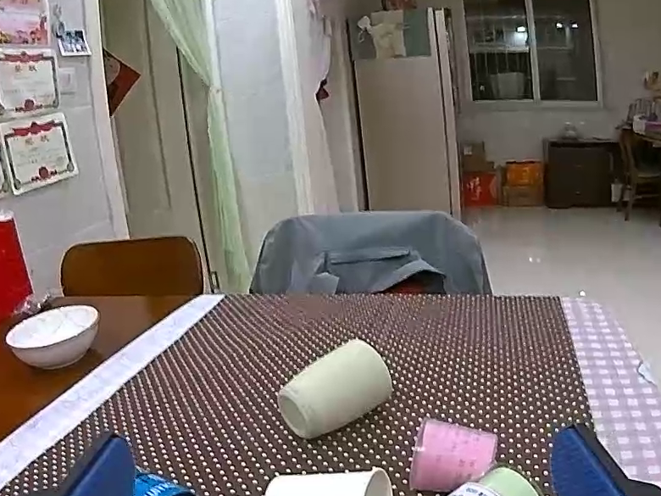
Rotate the picture 90 degrees clockwise. Does the pale green cup @ column 334, row 386 end up below or above the pink cup @ column 452, row 453?
Above
A list of the two items meant to run from left to right was accidentally written right to left. Which item heads that mistaken list, the pale green cup @ column 334, row 386 or the pink cup @ column 452, row 453?
The pink cup
